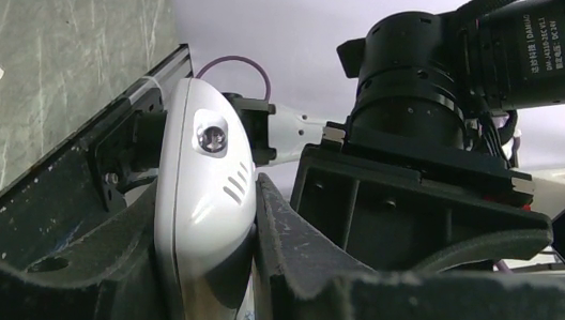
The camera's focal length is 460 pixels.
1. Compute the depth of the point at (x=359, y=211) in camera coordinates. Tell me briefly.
Approximately 0.192 metres.
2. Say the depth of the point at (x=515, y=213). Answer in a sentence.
The depth is 0.188 metres.
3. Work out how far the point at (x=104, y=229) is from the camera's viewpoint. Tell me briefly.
Around 0.094 metres.
